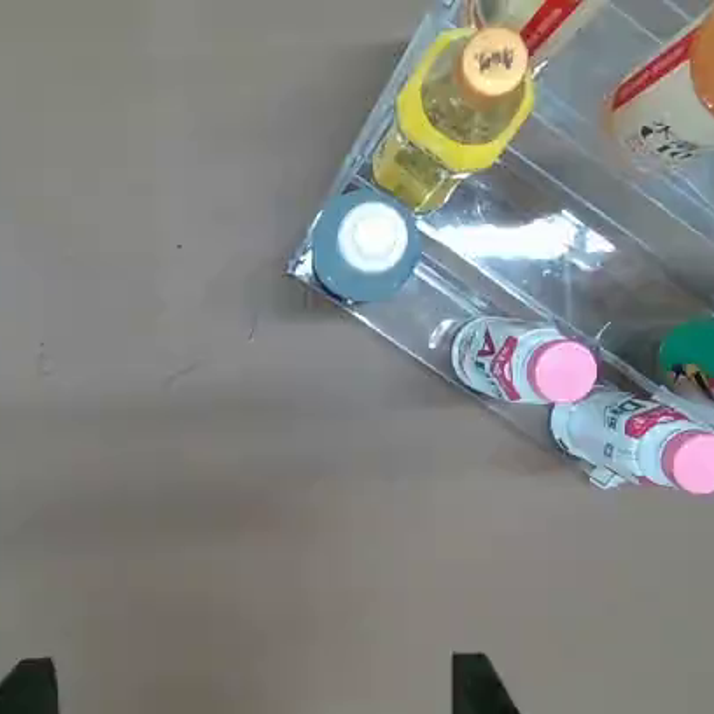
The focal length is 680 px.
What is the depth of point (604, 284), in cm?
54.9
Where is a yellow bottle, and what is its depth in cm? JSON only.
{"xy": [464, 104], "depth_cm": 30.8}
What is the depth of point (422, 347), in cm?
61.1
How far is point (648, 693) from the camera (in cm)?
66.6
